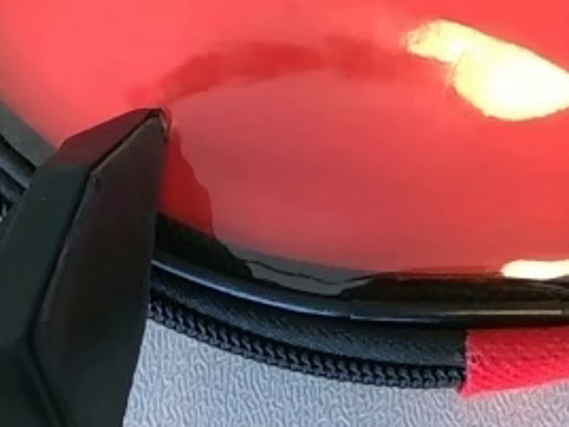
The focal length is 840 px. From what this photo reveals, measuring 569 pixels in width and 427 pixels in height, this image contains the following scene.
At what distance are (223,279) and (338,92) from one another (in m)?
0.03

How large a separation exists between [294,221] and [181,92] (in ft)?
0.09

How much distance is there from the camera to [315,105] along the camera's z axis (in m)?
0.13

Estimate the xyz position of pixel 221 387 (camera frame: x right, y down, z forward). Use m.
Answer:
(-0.009, 0.025, 0.127)

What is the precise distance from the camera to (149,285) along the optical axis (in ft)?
0.38

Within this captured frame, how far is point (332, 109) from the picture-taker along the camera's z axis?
0.413ft

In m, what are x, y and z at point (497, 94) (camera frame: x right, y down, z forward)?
(0.032, -0.018, 0.124)

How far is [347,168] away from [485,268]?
24 millimetres

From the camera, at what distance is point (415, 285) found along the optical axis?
0.12 metres

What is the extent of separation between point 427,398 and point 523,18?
0.06 meters

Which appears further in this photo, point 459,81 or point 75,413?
point 459,81

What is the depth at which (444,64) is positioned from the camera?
0.13 m

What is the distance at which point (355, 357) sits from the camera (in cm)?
11.7

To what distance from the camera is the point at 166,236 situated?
121 mm

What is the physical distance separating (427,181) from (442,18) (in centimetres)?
2.7

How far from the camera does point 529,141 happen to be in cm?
12.2

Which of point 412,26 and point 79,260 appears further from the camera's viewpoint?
point 412,26

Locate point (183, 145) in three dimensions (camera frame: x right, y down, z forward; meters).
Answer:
(-0.015, -0.010, 0.128)

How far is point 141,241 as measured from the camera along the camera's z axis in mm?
110
